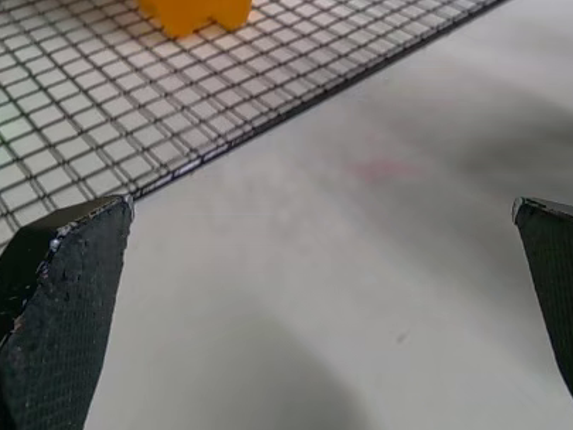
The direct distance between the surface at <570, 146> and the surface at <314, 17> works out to 12.8 centimetres.
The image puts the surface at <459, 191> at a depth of 18.4 centimetres.
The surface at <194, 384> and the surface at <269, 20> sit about 18.0 centimetres from each other.
